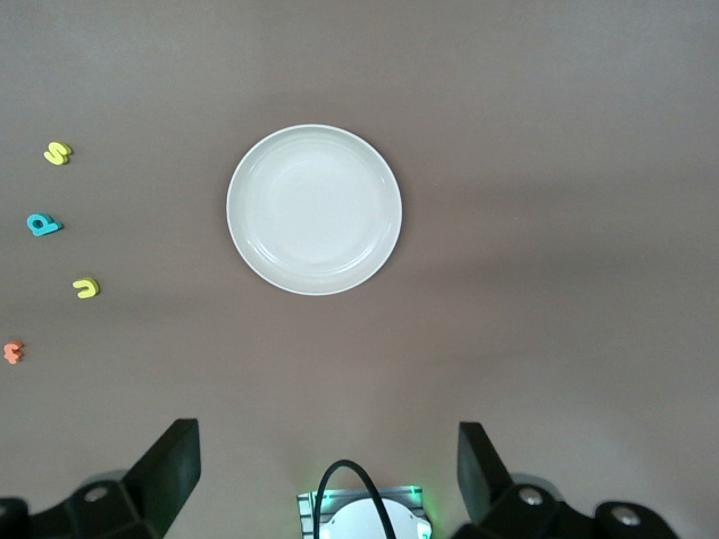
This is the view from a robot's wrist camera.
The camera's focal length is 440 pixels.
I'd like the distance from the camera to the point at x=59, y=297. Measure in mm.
Looks like 554 mm.
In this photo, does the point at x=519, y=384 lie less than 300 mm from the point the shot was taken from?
no
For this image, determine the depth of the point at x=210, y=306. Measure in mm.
565 mm.
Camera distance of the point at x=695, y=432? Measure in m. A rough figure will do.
Depth: 0.66 m.
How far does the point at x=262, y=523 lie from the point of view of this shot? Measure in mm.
Depth: 707 mm.
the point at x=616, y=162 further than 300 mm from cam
yes
